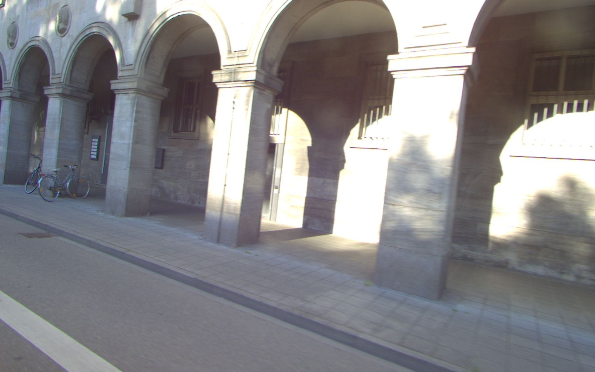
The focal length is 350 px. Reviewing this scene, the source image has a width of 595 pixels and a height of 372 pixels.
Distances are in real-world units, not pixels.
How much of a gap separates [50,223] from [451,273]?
7.93 metres

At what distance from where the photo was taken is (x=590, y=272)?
664 cm

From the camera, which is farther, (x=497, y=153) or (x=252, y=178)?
(x=497, y=153)

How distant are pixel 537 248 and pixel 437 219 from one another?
3.72 meters

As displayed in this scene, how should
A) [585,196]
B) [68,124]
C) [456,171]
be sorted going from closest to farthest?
[456,171] → [585,196] → [68,124]

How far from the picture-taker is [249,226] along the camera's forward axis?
6.94 m

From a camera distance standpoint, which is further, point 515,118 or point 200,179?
point 200,179

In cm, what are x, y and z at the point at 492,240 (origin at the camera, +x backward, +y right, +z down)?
(-751, 413, 112)

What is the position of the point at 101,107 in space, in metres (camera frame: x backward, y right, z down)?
(-15.57, -8.71, -3.36)

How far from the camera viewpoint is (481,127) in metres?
7.71

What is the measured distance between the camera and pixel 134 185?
8.72 meters

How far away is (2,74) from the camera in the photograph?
1275 centimetres

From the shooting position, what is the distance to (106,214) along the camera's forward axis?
28.7ft

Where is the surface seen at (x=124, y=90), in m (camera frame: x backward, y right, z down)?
(-8.71, -4.30, -2.29)

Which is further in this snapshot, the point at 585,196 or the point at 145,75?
the point at 145,75

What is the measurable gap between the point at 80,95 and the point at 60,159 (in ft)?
6.57

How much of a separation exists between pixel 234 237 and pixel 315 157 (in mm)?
3973

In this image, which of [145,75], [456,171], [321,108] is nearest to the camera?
[456,171]

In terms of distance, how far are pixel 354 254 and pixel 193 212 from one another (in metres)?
5.55

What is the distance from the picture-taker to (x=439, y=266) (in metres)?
4.82

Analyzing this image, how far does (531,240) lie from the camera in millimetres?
7138

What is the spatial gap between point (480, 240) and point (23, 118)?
597 inches

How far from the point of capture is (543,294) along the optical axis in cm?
573
